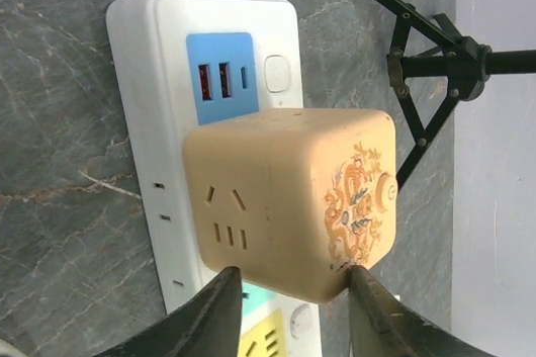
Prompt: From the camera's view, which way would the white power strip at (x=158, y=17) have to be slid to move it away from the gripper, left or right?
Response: Left

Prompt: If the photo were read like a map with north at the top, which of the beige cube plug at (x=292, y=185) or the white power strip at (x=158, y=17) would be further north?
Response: The white power strip

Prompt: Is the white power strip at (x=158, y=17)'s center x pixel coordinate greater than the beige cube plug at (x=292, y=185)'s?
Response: No

